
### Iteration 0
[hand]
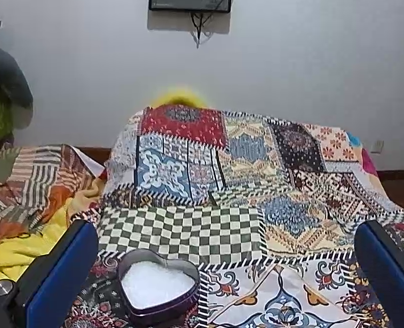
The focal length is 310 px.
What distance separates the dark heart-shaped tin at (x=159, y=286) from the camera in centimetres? Roughly 34.5 cm
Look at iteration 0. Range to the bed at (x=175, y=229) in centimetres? Roughly 46.1 cm

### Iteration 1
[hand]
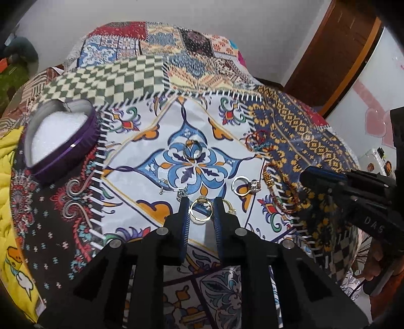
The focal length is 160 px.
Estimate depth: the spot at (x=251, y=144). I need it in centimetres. Roughly 20.9 cm
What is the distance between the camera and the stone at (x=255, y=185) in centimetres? Roughly 16.6 cm
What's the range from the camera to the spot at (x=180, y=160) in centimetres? Roughly 15.8 cm

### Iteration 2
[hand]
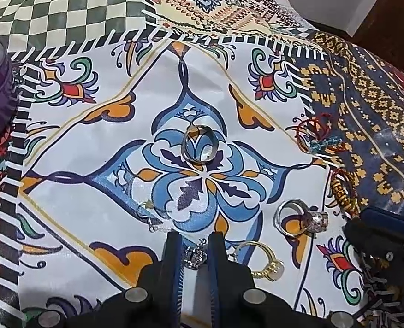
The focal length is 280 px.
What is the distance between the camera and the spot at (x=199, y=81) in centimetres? Roughly 17.4 cm
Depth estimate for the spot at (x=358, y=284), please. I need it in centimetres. Roughly 13.9 cm
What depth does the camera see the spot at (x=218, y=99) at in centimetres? Roughly 17.5 cm

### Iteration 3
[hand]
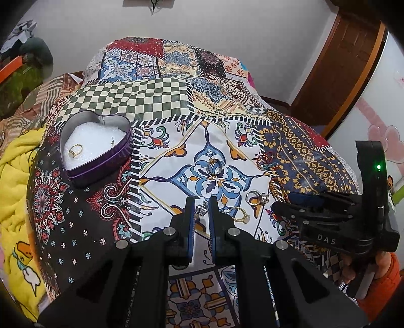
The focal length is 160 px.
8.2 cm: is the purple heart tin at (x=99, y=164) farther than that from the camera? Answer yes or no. Yes
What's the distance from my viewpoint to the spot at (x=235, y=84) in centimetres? Roughly 61.6 cm
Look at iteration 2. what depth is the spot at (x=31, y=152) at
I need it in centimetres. Roughly 12.2 cm
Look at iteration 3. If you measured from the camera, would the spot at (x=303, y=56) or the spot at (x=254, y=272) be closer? The spot at (x=254, y=272)
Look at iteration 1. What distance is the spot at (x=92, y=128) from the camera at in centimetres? Roughly 13.0 cm
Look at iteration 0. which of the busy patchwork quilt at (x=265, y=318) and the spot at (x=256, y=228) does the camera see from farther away The spot at (x=256, y=228)
